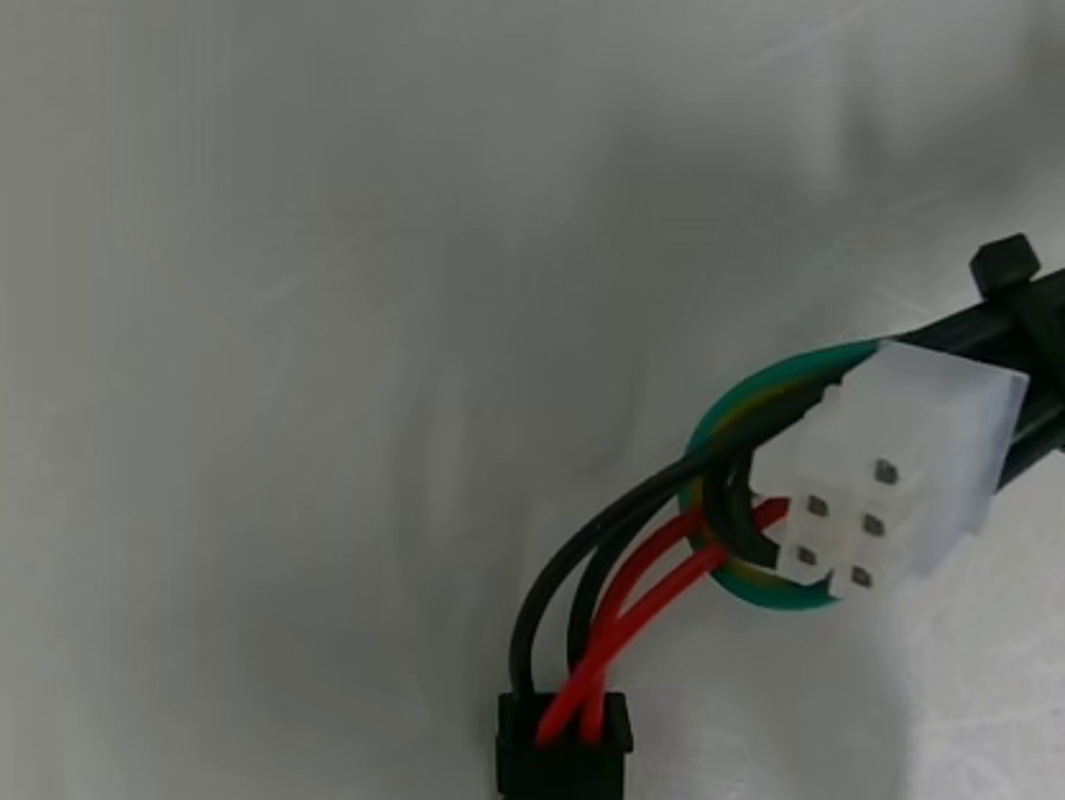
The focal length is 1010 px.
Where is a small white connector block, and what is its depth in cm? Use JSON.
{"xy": [897, 461], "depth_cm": 7.2}
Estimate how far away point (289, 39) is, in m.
0.096
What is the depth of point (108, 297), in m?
0.101
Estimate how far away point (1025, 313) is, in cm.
8.4
